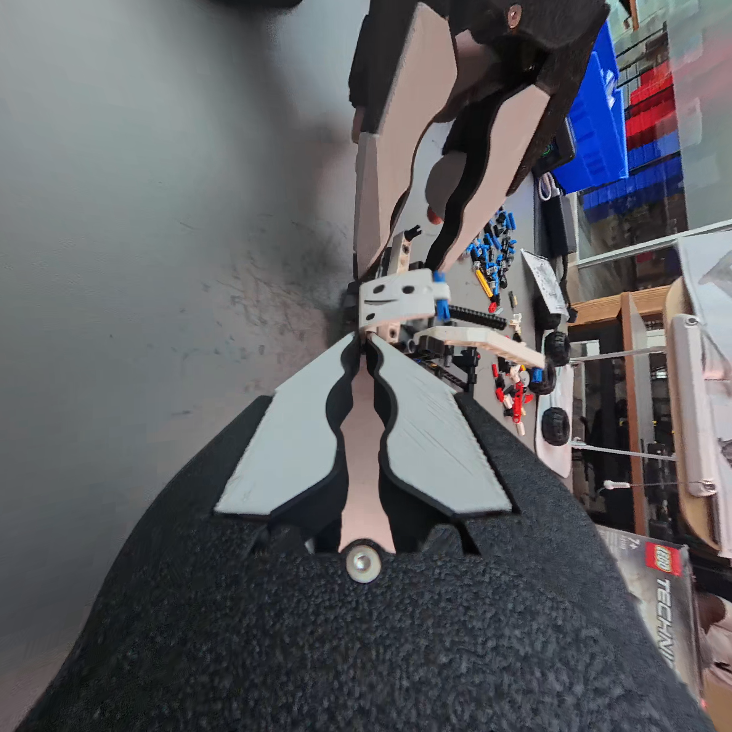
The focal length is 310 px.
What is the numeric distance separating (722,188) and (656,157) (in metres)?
0.877

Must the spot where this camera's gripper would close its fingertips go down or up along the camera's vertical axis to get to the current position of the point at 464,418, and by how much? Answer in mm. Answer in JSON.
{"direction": "down", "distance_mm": 29}

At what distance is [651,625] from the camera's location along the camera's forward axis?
331 millimetres

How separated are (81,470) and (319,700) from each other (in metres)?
0.128

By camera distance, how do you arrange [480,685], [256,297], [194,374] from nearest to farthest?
[480,685] < [194,374] < [256,297]

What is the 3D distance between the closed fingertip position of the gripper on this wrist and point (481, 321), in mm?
71

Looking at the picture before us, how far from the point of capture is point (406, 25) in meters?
0.110

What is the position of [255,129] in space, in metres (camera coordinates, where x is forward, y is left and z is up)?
(0.177, 0.064, 0.136)

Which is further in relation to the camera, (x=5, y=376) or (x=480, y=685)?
(x=5, y=376)

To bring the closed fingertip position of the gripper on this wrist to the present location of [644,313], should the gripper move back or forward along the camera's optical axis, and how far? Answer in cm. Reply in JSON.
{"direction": "forward", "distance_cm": 188.7}

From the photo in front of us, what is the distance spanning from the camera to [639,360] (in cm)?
155.6

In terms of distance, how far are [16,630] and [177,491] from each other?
0.103m

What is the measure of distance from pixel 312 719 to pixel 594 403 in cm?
428.1

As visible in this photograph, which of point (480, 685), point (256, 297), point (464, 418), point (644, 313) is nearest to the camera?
point (480, 685)

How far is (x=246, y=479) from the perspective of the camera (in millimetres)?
70

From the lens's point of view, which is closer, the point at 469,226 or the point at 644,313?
the point at 469,226

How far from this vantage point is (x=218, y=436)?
0.265 ft

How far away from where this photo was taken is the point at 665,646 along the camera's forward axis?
0.317 meters

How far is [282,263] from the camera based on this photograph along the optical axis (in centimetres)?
18.3

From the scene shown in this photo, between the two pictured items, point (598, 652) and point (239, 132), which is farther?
point (239, 132)

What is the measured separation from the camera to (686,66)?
329.7 centimetres

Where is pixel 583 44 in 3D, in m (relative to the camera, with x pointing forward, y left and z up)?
(0.129, -0.091, 0.135)

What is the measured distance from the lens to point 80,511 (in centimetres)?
11.5

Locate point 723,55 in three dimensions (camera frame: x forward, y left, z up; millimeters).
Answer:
(3075, -3579, 3105)

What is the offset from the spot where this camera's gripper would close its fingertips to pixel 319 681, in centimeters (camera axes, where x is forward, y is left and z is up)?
(-11.3, 0.6, -5.5)

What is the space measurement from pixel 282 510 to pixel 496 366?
1.129ft

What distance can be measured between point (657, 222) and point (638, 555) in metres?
4.967
